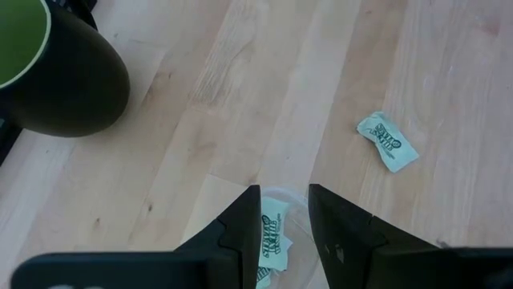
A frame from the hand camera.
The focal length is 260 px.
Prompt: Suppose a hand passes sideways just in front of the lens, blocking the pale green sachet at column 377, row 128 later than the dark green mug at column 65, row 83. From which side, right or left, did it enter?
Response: left

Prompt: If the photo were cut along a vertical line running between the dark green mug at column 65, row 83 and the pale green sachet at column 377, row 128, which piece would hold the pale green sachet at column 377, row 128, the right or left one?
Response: right

